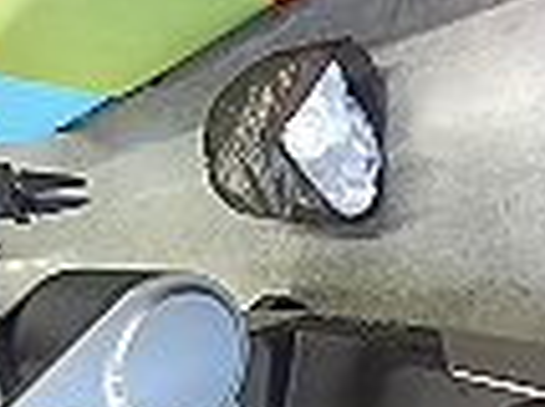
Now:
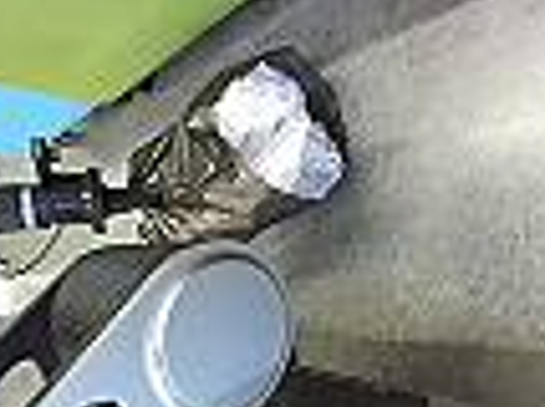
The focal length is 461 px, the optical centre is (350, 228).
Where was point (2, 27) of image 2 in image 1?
[44, 32]
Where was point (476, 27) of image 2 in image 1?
[464, 41]
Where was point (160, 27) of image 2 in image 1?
[185, 31]
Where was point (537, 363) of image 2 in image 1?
[513, 306]
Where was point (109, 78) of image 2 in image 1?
[128, 73]
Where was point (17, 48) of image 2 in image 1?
[53, 49]
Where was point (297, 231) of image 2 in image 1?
hidden
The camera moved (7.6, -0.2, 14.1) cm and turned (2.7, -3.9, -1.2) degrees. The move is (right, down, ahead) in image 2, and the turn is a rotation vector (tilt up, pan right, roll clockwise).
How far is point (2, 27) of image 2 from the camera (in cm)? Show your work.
In image 1: (44, 32)
Lens distortion: small
Without the rotation = (44, 32) rotated by (-2.7, 3.9, 1.2) degrees = (96, 59)
Shift in x = 96 - 2 = 94 px
Pixels from centre = 96 - 350 = -254 px
Depth = (focal length · move right - pixels from centre · move ahead) / shift = (461 · 7.6 - (-254) · 14.1) / 94 = (3503.6 - (-3581.4)) / 94 = 7085 / 94 = 75.4 cm
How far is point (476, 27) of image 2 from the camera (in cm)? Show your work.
In image 1: (464, 41)
Lens distortion: small
Without the rotation = (464, 41) rotated by (-2.7, 3.9, 1.2) degrees = (499, 65)
Shift in y = 65 - 27 = 38 px
Pixels from centre = 65 - 228 = -163 px
Depth = (focal length · move down - pixels from centre · move ahead) / shift = (461 · (-0.2) - (-163) · 14.1) / 38 = (-92.2 - (-2298.3)) / 38 = 2206.1 / 38 = 58.1 cm
